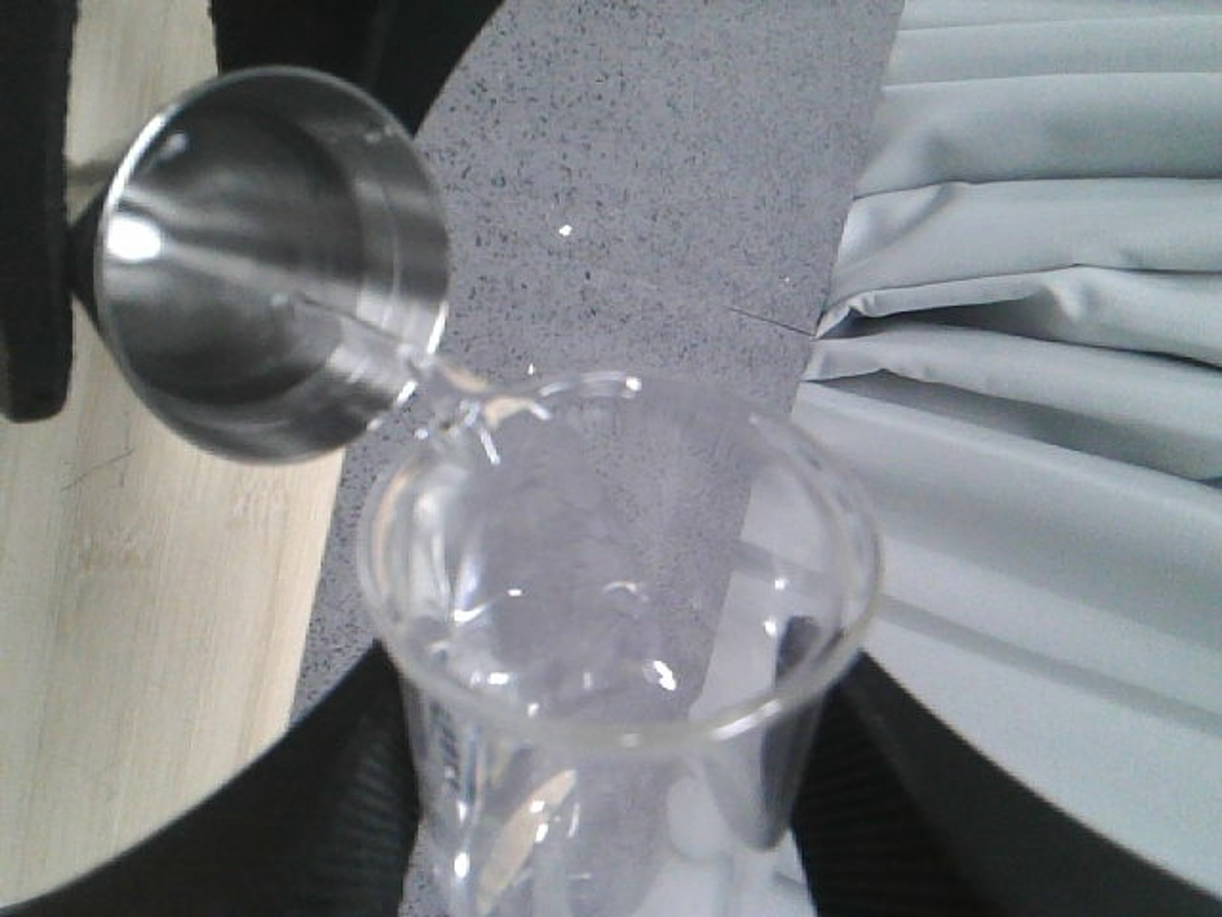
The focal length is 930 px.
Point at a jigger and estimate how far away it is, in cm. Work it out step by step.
Position in the image: (260, 247)
Edges: (177, 100), (365, 428)
Size in the image = sqrt((365 - 177)**2 + (428 - 100)**2) = 378 px
Real size ~ 4.7 cm
Distance from the camera = focal length * real size / size in the image = 930 * 4.7 / 378 = 11.6 cm
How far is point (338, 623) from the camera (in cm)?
33.9
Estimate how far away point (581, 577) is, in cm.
10.7
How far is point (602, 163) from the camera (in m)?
0.384
